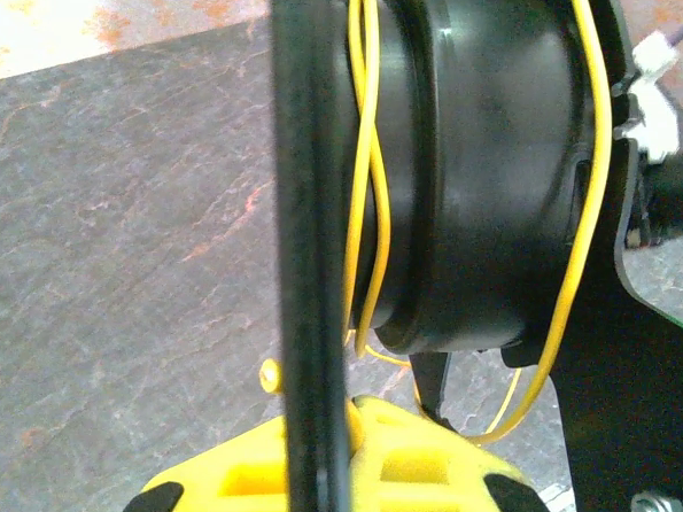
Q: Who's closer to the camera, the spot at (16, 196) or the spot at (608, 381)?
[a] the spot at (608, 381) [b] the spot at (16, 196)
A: [a] the spot at (608, 381)
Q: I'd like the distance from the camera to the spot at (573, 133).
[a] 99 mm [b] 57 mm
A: [a] 99 mm
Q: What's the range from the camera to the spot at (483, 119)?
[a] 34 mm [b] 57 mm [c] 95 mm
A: [c] 95 mm
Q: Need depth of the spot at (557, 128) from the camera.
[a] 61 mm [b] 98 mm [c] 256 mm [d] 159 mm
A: [b] 98 mm
